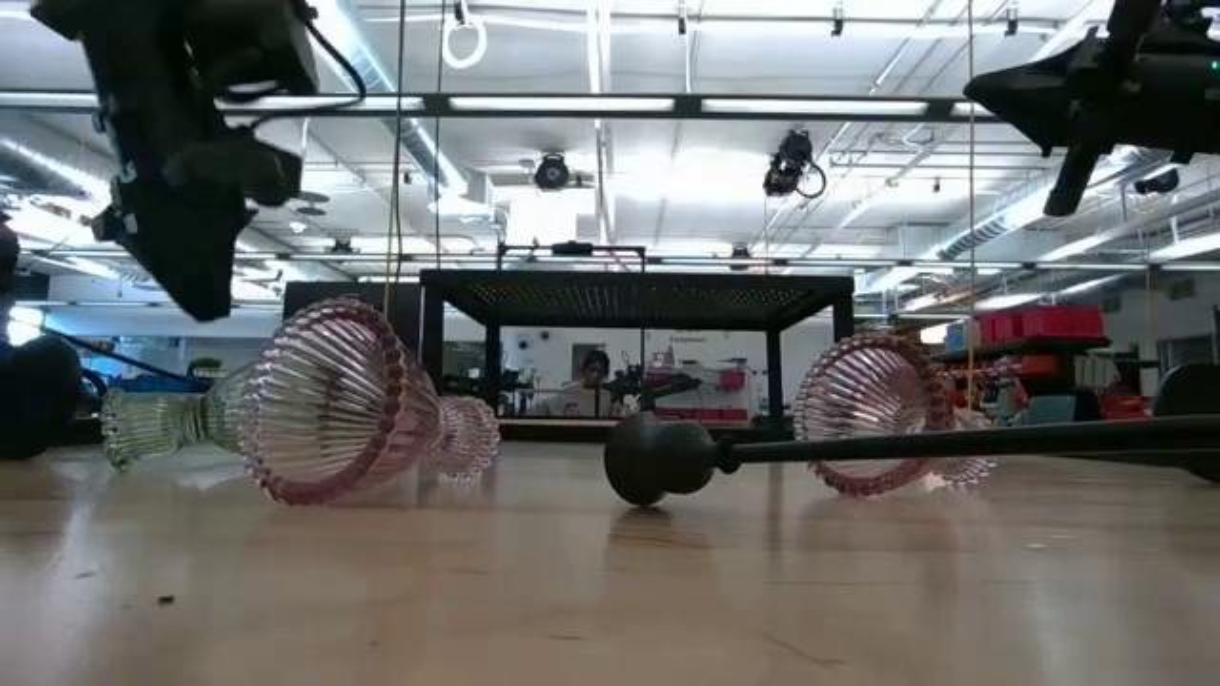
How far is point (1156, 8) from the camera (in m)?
0.35
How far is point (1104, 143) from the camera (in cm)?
42.6
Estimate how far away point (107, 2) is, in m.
0.39
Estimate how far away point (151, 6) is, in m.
0.40
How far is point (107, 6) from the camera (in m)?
0.39
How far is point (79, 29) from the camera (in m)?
0.41
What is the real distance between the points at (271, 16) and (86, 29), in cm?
11.2
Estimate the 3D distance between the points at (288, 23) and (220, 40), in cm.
4.4
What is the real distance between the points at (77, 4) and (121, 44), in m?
0.04
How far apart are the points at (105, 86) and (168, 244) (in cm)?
10.8
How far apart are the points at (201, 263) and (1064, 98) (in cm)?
58.2
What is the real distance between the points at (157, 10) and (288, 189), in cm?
12.9
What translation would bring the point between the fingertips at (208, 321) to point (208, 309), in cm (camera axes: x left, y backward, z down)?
-1.1, 1.6, -0.7
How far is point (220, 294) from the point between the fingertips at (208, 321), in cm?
2.7
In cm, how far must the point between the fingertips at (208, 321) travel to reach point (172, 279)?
3.8
